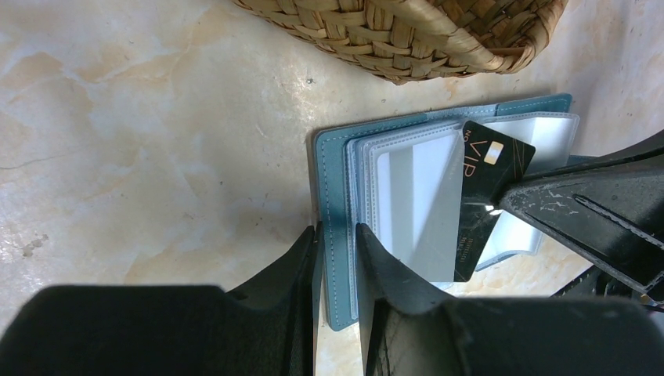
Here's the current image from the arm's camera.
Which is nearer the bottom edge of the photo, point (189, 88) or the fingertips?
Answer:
the fingertips
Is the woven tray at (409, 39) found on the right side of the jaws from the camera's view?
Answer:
yes
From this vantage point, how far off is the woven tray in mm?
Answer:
87
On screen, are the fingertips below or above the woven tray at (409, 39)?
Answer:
below
